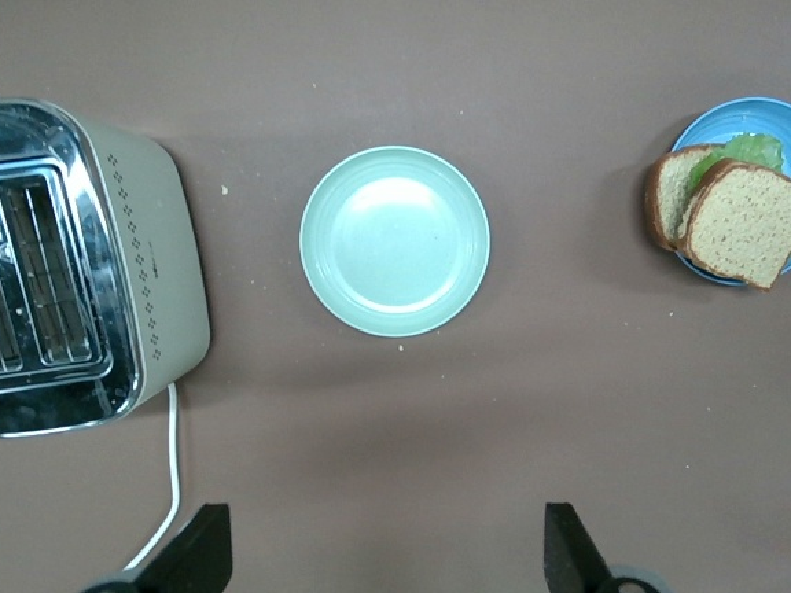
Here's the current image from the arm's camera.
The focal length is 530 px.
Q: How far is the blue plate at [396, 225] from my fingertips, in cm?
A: around 43.7 centimetres
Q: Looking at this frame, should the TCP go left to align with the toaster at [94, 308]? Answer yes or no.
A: yes
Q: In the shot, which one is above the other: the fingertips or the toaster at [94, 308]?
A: the toaster at [94, 308]
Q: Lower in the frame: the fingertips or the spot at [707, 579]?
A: the spot at [707, 579]
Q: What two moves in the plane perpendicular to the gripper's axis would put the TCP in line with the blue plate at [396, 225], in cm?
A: 1.9 centimetres to the left, then 12.0 centimetres up
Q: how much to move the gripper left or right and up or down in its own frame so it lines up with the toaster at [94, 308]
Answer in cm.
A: 23.7 centimetres to the left, then 4.5 centimetres up
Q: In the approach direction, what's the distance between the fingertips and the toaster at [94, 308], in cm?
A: around 23.7 centimetres
